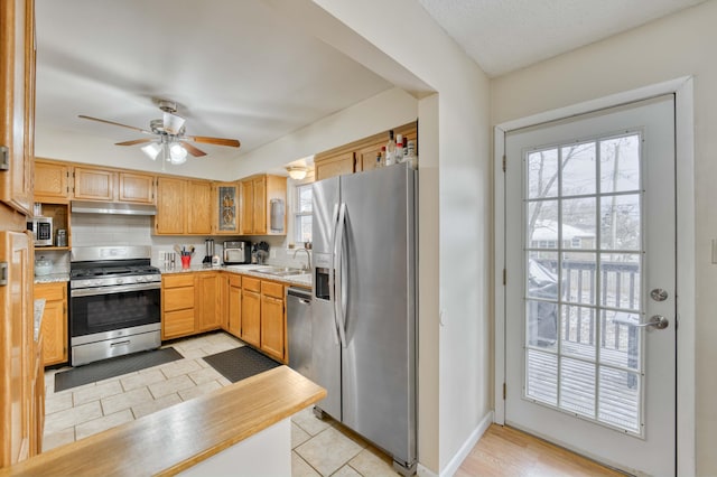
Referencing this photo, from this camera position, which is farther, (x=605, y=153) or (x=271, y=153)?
(x=271, y=153)

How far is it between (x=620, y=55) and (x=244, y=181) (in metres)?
4.15

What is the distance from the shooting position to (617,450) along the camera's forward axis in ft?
5.98

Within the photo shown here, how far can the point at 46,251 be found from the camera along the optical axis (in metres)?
3.54

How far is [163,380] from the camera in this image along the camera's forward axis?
294 centimetres

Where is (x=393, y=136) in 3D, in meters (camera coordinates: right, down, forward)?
(0.28, -0.81, 2.45)

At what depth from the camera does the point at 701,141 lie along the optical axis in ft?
5.20

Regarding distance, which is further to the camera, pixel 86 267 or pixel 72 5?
pixel 86 267

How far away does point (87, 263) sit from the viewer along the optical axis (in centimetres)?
371

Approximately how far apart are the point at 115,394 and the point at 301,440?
1.82m

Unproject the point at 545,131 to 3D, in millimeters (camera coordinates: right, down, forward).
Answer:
(1259, -722, 2088)

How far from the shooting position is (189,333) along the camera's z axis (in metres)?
3.99

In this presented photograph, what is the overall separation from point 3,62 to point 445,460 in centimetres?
232

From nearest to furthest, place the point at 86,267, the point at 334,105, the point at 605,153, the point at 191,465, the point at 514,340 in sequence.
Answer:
the point at 191,465
the point at 605,153
the point at 514,340
the point at 334,105
the point at 86,267

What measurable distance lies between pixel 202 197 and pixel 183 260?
0.93 meters

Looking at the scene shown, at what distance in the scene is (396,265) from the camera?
1.84m

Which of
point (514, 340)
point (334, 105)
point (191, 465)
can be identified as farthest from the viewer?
point (334, 105)

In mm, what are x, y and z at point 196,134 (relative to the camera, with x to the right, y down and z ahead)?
(-1831, -1172, 3498)

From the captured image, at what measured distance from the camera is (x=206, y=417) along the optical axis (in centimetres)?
74

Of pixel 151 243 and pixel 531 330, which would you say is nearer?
pixel 531 330

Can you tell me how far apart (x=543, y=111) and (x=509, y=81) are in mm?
369

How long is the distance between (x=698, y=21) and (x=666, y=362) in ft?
5.86

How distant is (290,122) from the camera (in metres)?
3.12
